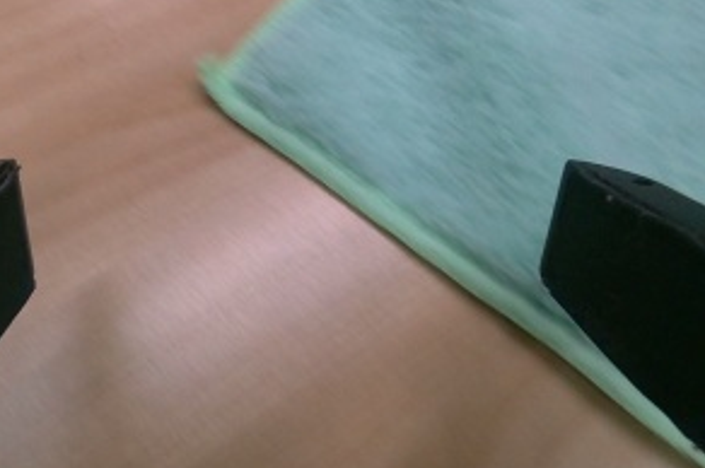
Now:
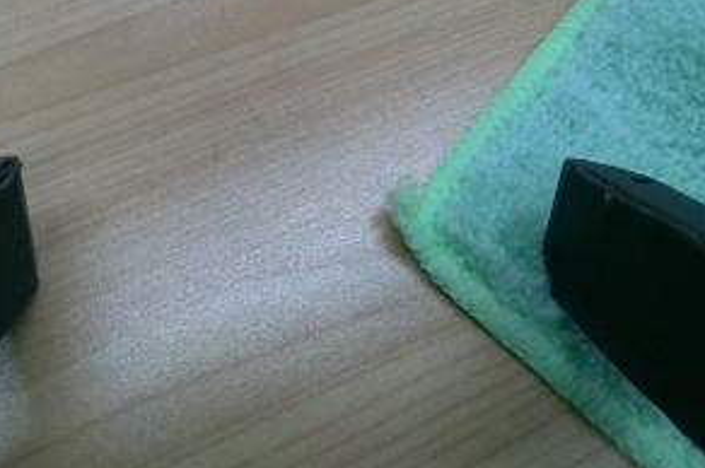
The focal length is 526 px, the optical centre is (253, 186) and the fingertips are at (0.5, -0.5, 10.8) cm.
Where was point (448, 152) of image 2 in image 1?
[241, 39]
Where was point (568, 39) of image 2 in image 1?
out of view
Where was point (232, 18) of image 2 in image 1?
out of view
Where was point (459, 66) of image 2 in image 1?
out of view
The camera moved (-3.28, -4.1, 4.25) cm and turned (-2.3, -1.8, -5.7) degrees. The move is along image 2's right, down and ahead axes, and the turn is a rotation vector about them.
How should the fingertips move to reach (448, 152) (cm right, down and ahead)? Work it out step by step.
Same point in image 1: (241, 39)
Lens distortion: small
Corrected for the turn = (241, 39) rotated by (2.3, 1.8, 5.7) degrees = (273, 16)
Disparity in x = 273 − 448 = -175 px
Pixels from centre = 273 − 253 = 20 px
Depth = (focal length × move right − pixels from centre × move ahead) / disparity = (526 × (-3.28) − 20 × 4.25) / (-175) = (-1725.28 − 85) / (-175) = -1810.28 / (-175) = 10.3 cm
Right of the camera = (x − centre x) × depth / focal length = (448 − 253) × 10.3 / 526 = 3.8 cm
Down from the camera = (y − centre y) × depth / focal length = (152 − 186) × 10.3 / 526 = -0.7 cm
From the fingertips = (right, down, depth) − fingertips = (3.8, -0.7, 10.3) − (0.5, -0.5, 10.8) = (3.3, -0.2, -0.5) cm
Between the fingers? maybe
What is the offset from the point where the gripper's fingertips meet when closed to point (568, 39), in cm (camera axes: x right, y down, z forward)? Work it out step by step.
Same point in image 1: out of view, so can't triangulate
Depth by eye ≈ 10.6 cm
Right of the camera = (x − centre x) × depth / focal length = (568 − 253) × 10.6 / 526 = 6.3 cm
Down from the camera = (y − centre y) × depth / focal length = (39 − 186) × 10.6 / 526 = -3.0 cm
From the fingertips = (right, down, depth) − fingertips = (6.3, -3.0, 10.6) − (0.5, -0.5, 10.8) = (5.8, -2.5, -0.2) cm
Between the fingers? no
